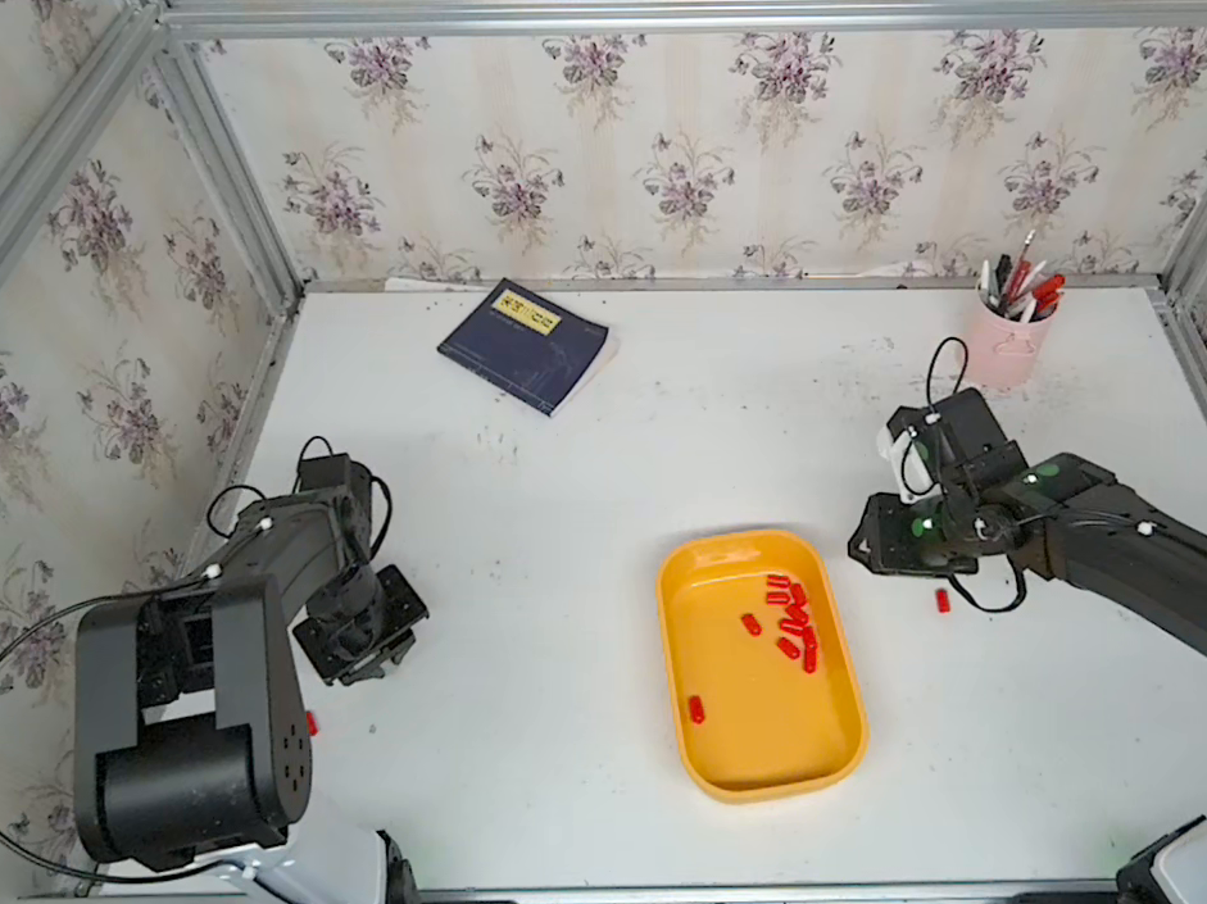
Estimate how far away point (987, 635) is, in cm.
93.2
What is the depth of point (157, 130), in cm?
100.8
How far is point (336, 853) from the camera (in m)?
0.59
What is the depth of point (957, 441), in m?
0.70
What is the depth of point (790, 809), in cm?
81.5
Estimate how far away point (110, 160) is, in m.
0.90
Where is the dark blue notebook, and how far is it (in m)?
(545, 353), 1.143 m
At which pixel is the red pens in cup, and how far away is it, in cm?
(1019, 286), 108.6 cm
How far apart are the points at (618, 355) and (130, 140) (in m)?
0.59
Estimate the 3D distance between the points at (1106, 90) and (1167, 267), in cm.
30.5
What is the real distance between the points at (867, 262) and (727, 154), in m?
0.25
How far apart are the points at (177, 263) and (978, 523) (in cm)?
88.9
